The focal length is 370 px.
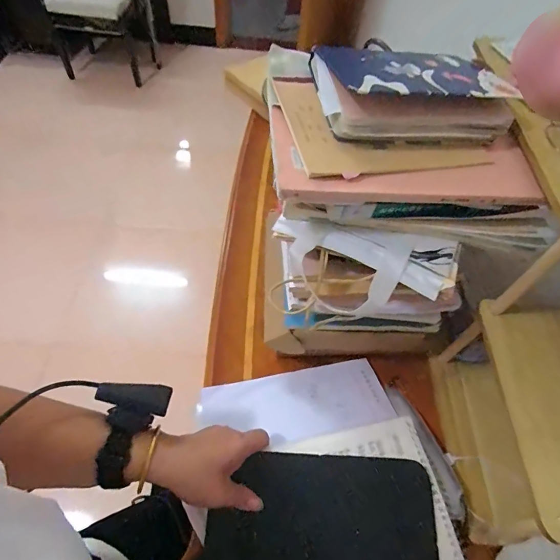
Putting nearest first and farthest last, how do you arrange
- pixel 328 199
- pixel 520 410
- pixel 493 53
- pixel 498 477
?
1. pixel 328 199
2. pixel 520 410
3. pixel 498 477
4. pixel 493 53

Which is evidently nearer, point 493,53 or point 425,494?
point 425,494

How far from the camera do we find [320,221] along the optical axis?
0.403 m

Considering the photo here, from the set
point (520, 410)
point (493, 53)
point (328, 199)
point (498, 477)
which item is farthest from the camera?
point (493, 53)

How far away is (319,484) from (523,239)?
0.360 m

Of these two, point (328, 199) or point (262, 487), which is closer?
point (328, 199)

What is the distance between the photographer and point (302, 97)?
0.408 metres

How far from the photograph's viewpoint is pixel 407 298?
0.437 metres

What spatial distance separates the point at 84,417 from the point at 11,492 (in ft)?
0.454

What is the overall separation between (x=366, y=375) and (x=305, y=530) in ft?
0.714

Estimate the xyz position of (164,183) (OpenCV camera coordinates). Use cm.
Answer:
(-49.0, -40.7, 155.9)

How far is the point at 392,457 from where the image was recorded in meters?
0.435

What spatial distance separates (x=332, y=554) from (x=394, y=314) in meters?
0.272

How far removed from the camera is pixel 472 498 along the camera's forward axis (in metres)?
0.450

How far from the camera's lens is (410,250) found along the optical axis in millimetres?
391

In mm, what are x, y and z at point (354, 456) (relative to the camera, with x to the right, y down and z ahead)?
(89, 208, 436)

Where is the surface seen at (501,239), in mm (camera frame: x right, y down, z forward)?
(246, -45, 410)

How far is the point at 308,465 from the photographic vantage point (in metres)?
0.432

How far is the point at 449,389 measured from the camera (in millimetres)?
534

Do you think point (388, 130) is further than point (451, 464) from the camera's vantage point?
No

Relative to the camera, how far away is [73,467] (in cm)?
33.6

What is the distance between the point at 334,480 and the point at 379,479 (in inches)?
2.03

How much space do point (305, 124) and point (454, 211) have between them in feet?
0.609
